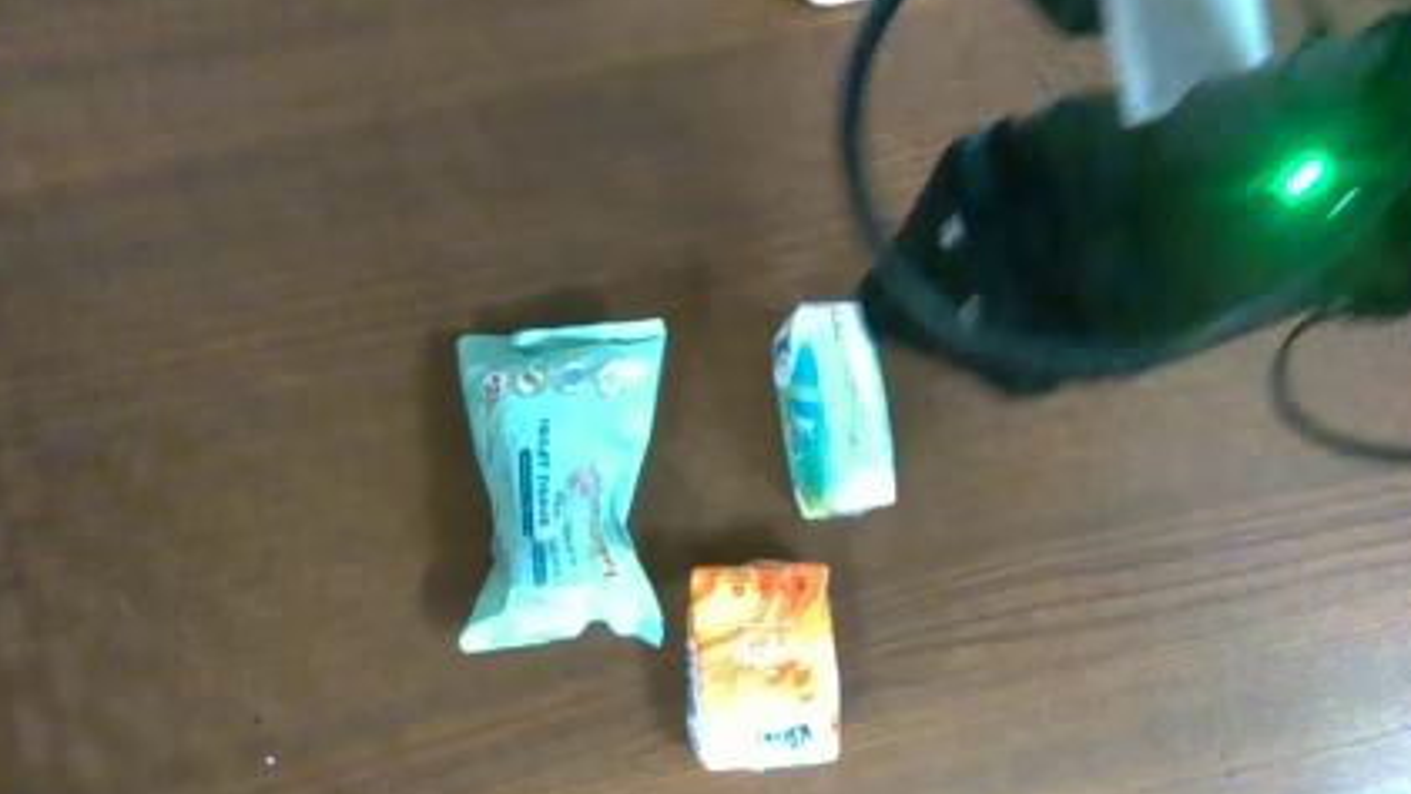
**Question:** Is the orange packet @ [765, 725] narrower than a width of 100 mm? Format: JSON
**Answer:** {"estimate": true}

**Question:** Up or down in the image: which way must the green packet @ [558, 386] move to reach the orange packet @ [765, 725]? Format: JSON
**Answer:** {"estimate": "down"}

